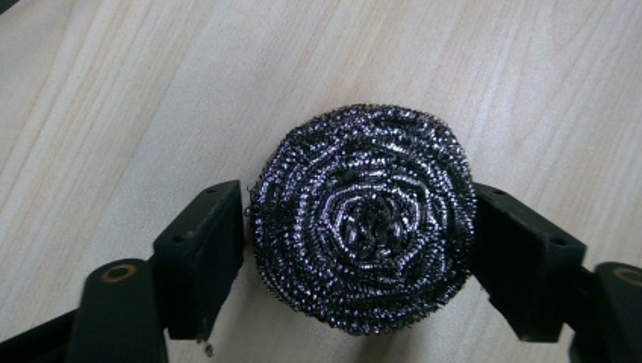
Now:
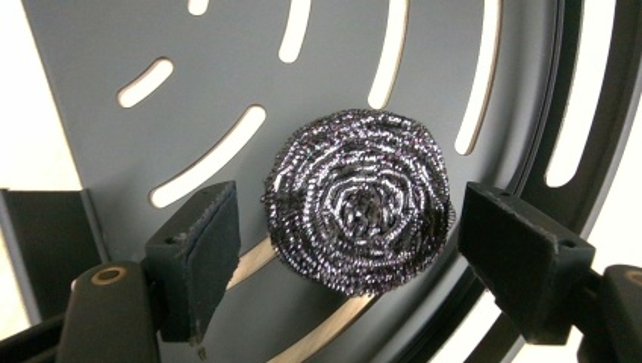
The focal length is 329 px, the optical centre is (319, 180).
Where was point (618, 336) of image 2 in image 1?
on the gripper
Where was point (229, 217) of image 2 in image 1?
on the gripper
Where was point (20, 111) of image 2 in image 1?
out of view
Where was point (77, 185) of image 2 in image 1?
out of view
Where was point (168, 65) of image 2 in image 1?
out of view
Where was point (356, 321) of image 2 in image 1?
out of view
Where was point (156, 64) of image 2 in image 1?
out of view
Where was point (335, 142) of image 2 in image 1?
moved
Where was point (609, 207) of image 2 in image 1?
out of view
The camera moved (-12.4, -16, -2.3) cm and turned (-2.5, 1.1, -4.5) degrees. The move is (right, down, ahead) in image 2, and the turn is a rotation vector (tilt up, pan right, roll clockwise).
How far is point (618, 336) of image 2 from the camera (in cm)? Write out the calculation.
In image 1: it moves with the camera, so can't triangulate
Depth ≈ 5.5 cm
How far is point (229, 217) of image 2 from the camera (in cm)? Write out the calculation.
In image 1: it moves with the camera, so can't triangulate
Depth ≈ 9.2 cm
